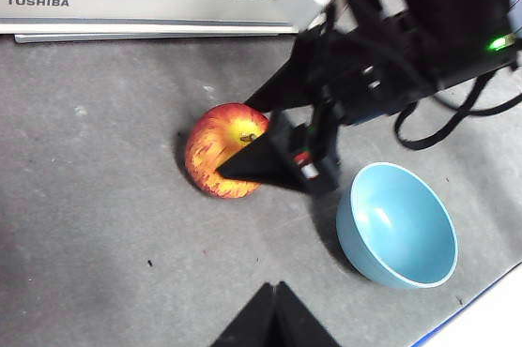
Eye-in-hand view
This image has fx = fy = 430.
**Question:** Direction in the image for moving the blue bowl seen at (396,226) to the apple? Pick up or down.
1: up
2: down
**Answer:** 1

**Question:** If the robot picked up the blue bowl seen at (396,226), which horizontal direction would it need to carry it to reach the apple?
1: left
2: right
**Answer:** 1

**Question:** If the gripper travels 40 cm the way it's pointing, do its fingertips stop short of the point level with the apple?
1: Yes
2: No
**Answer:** 2

